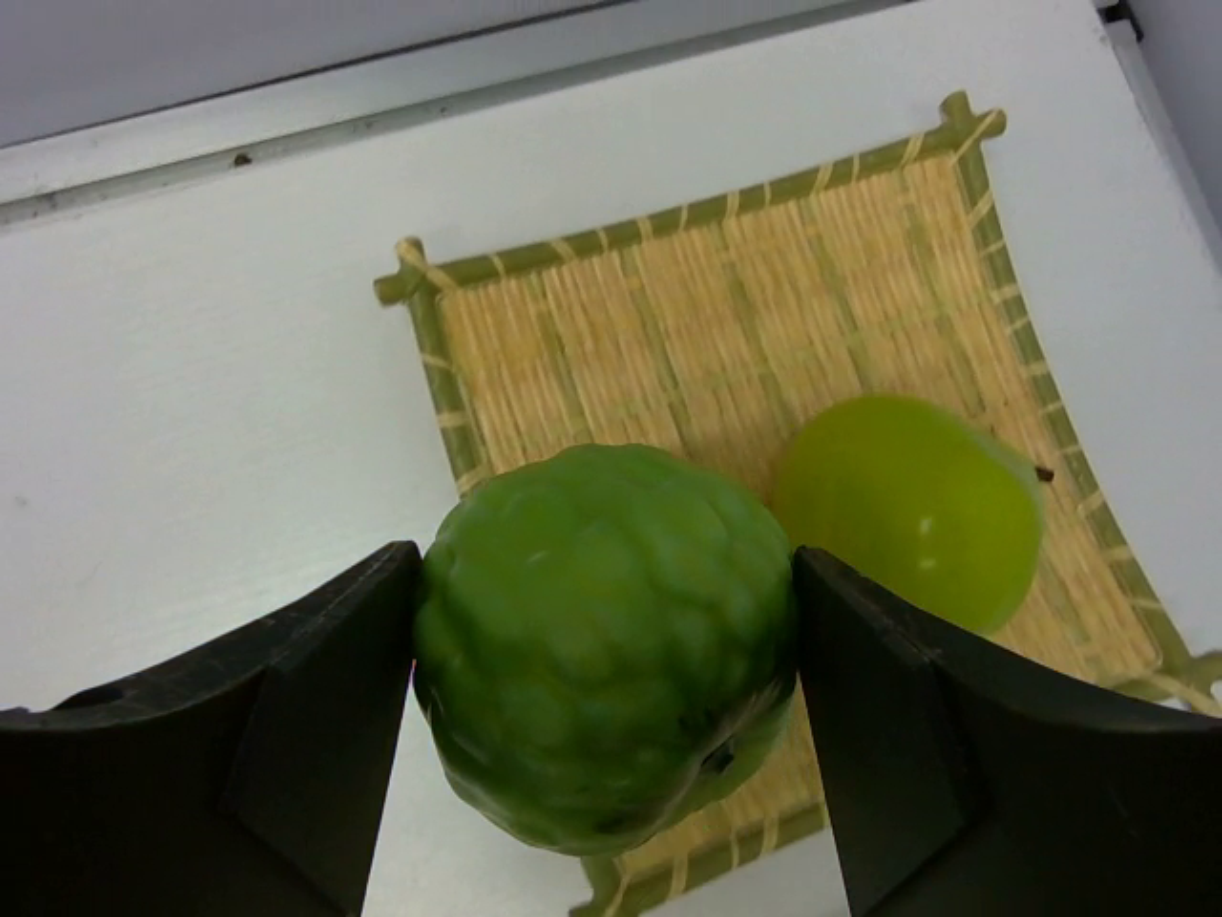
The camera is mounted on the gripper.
[request] Can you tell whether the dark green bumpy fake fruit near x=594, y=612 is broader than 4 centimeters? Write 1 for yes and 0 for no.
[reply] 1
[request] Depth to the dark green bumpy fake fruit near x=594, y=612, please. Give it in centimetres.
[reply] 10.8 centimeters
[request] How much distance lies between the smooth yellow-green round fruit near x=911, y=505 and the yellow woven mat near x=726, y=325, point to point (centimetres)?
[reply] 9.5 centimeters
